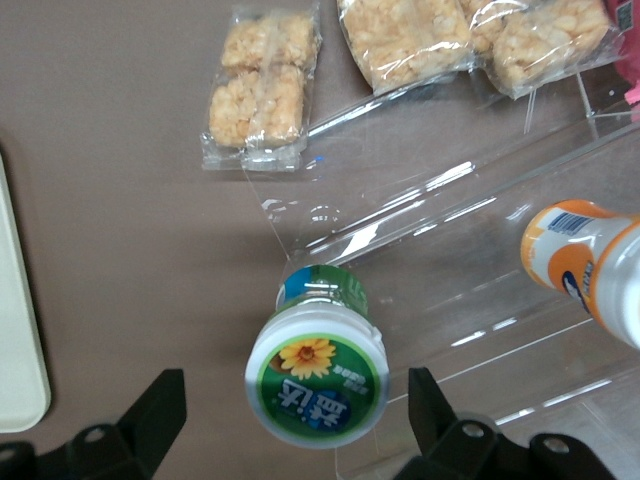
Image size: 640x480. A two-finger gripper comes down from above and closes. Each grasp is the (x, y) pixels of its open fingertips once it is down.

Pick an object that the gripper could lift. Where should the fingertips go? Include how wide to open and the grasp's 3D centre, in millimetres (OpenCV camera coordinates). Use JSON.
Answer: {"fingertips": [[234, 340], [406, 357]], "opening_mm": 77, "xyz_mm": [-2, 48, 171]}

